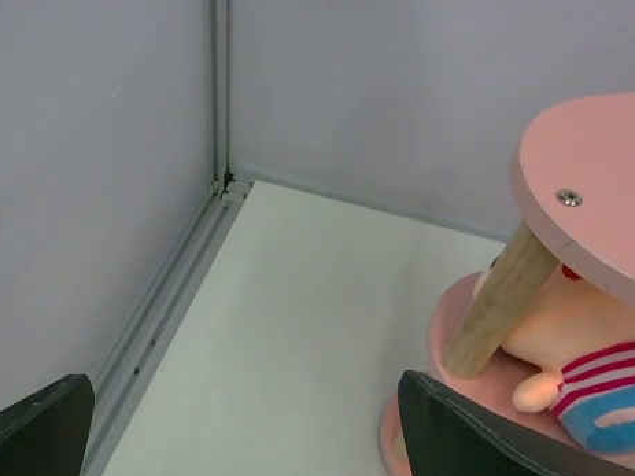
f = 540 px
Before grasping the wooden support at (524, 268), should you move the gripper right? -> Yes.
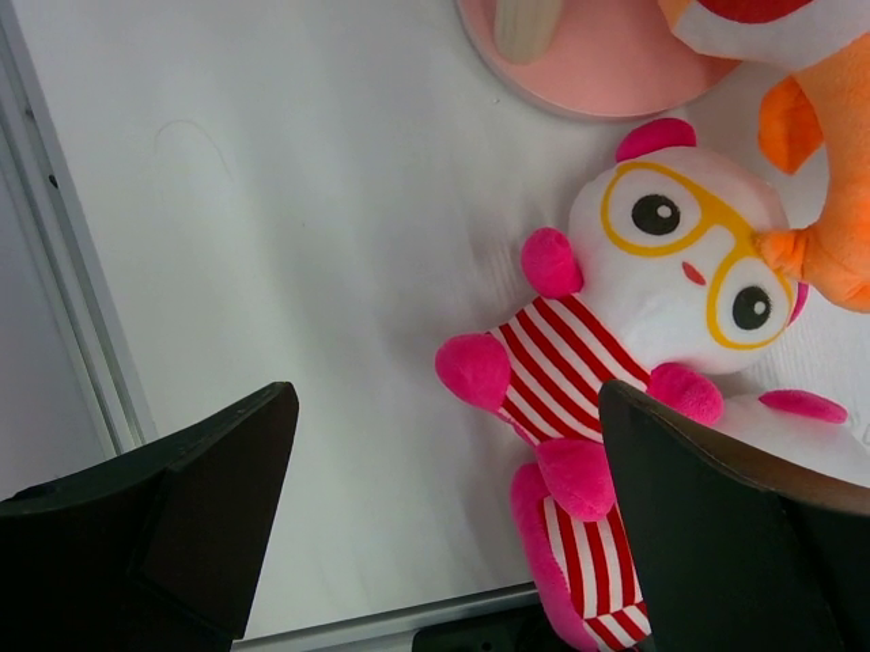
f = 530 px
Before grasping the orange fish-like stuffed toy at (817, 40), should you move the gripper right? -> Yes.
